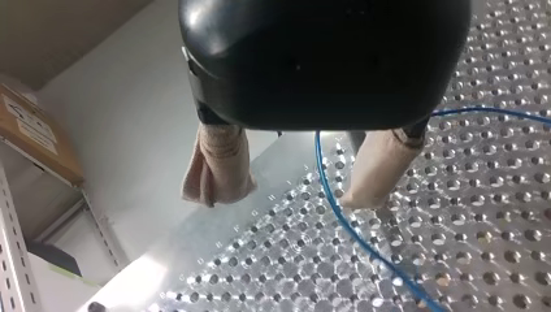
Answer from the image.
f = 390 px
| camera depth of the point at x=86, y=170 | 5ft. |
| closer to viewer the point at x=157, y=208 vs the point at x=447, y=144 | The point at x=447, y=144. |
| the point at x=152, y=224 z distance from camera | 4ft. |
